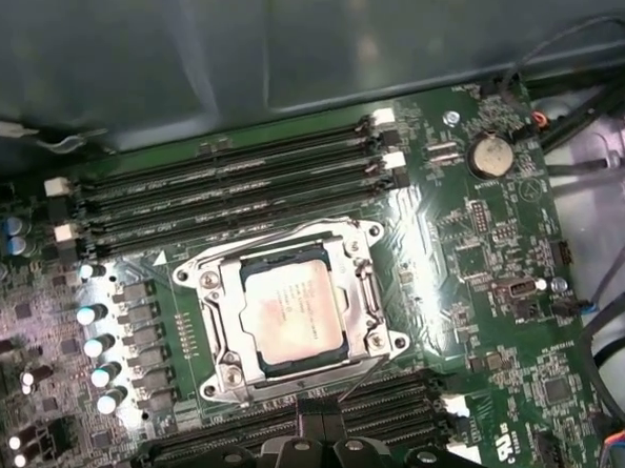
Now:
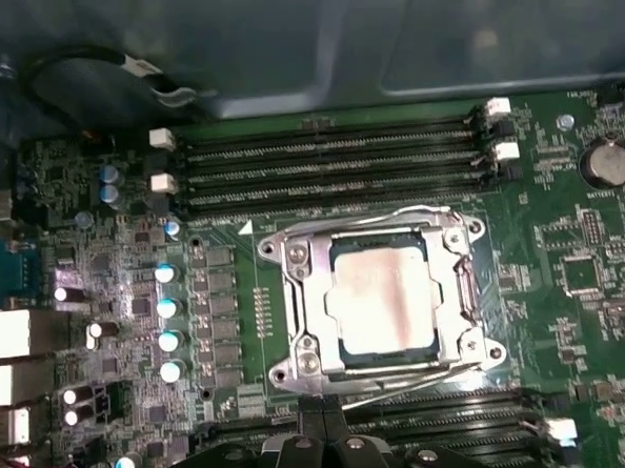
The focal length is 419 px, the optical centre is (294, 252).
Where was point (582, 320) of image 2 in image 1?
[474, 302]
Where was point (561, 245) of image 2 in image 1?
[453, 237]
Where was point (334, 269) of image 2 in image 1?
[245, 289]
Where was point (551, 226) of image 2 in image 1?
[444, 220]
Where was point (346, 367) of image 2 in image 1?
[267, 376]
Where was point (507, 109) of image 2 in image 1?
[391, 119]
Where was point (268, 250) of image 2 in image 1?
[183, 278]
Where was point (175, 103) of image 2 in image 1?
[65, 149]
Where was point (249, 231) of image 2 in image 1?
[163, 262]
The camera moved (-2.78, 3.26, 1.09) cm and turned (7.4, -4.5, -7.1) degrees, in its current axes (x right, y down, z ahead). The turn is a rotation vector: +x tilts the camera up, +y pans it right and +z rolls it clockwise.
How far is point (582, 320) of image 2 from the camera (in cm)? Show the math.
Match in image 1: (474, 302)
Lens distortion: small
Corrected for the turn = (474, 302) rotated by (-7.4, 4.5, 7.1) degrees = (509, 387)
Disparity in x = 509 − 582 = -73 px
Pixels from centre = 509 − 294 = 215 px
Depth = (focal length × move right − pixels from centre × move ahead) ÷ disparity = (419 × (-2.78) − 215 × 1.09) ÷ (-73) = (-1164.82 − 234.35) ÷ (-73) = -1399.17 ÷ (-73) = 19.2 cm
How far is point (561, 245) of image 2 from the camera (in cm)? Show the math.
Match in image 1: (453, 237)
Lens distortion: small
Corrected for the turn = (453, 237) rotated by (-7.4, 4.5, 7.1) degrees = (490, 314)
Disparity in x = 490 − 561 = -71 px
Pixels from centre = 490 − 294 = 196 px
Depth = (focal length × move right − pixels from centre × move ahead) ÷ disparity = (419 × (-2.78) − 196 × 1.09) ÷ (-71) = (-1164.82 − 213.64) ÷ (-71) = -1378.46 ÷ (-71) = 19.4 cm
